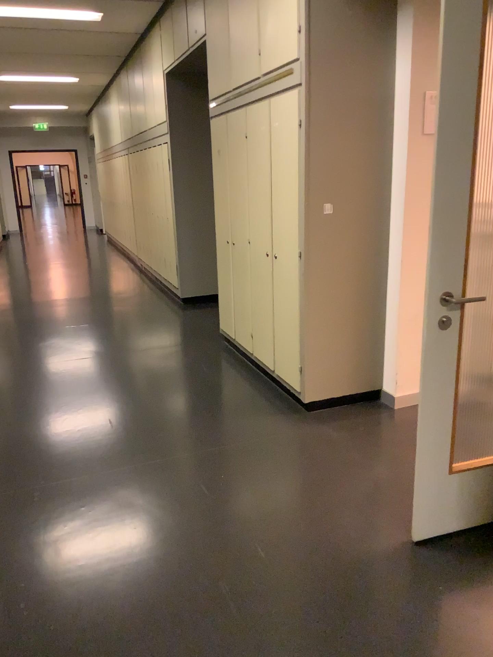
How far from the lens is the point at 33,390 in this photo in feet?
12.3

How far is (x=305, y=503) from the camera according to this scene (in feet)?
7.86

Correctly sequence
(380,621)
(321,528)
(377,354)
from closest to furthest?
(380,621) → (321,528) → (377,354)

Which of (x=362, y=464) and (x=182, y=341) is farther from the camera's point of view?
(x=182, y=341)

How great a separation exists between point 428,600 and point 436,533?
0.34 m

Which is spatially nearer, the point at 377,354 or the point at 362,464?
the point at 362,464

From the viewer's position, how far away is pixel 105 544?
7.09 feet

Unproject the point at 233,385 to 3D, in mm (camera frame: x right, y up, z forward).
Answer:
(-81, -441, 3770)

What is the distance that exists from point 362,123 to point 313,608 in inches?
93.5

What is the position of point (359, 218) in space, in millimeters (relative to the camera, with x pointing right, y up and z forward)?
(652, 590, 3113)

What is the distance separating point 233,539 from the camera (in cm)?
218

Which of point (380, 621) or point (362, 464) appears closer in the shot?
point (380, 621)

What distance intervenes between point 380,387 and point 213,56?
9.07 ft

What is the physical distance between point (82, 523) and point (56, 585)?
356 millimetres

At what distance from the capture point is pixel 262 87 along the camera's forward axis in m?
3.26

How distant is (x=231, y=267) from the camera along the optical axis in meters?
4.25

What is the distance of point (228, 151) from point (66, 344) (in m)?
2.16

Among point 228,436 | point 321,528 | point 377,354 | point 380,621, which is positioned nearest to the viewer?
point 380,621

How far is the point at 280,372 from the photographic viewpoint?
3537 mm

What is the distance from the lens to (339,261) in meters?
3.12

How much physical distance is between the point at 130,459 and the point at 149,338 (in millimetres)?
2125

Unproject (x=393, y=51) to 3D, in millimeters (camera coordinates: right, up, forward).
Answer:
(789, 1446, 2916)

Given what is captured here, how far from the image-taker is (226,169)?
13.5 ft
